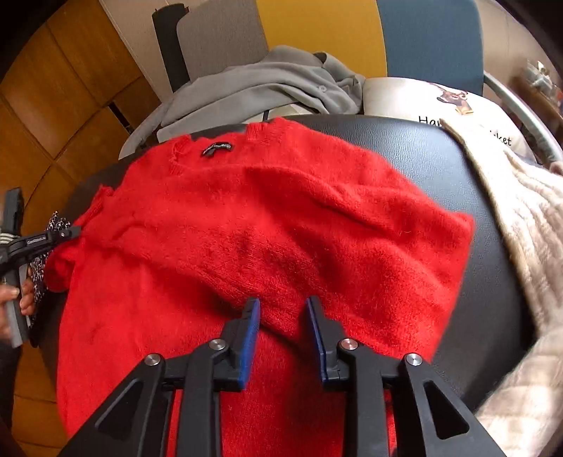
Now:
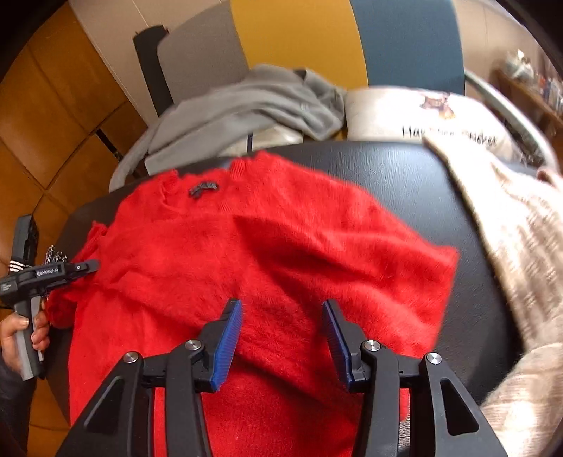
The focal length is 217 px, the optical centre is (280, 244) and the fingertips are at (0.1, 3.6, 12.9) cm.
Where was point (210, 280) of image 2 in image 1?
[217, 232]
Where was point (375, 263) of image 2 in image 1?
[394, 218]
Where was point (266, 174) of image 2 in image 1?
[282, 135]
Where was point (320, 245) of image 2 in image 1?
[338, 196]
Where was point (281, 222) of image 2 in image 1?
[297, 173]
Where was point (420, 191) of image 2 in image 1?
[437, 167]
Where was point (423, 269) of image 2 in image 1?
[441, 229]
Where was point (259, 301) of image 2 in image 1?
[270, 253]
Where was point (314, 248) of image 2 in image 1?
[331, 198]
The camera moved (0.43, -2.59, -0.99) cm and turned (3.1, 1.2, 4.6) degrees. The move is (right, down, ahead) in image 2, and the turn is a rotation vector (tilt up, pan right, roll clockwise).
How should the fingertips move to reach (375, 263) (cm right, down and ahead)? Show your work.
In image 1: (394, 218)
Lens distortion: too large to triangulate
Estimated depth ≈ 13.4 cm
Right of the camera ≈ 6.4 cm
Down from the camera ≈ 1.3 cm
From the fingertips = (right, down, depth) − fingertips = (6.4, 1.3, 13.4) − (0.1, 3.6, 12.9) = (6.3, -2.3, 0.5) cm
Between the fingers? no
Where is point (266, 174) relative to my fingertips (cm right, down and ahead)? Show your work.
In image 1: (282, 135)
Lens distortion: too large to triangulate
Estimated depth ≈ 21.1 cm
Right of the camera ≈ -1.4 cm
Down from the camera ≈ -7.0 cm
From the fingertips = (right, down, depth) − fingertips = (-1.4, -7.0, 21.1) − (0.1, 3.6, 12.9) = (-1.5, -10.6, 8.2) cm
Between the fingers? no
